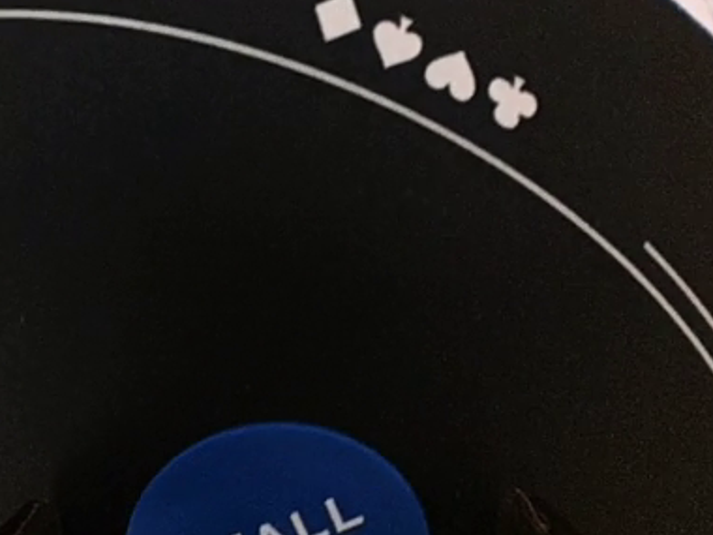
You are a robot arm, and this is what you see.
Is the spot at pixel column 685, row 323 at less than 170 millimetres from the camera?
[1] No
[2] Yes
2
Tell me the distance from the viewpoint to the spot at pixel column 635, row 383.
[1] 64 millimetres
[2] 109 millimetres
2
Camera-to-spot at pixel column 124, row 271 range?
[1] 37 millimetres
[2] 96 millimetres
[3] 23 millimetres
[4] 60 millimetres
2
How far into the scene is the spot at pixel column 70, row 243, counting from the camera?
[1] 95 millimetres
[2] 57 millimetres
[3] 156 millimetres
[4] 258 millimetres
1
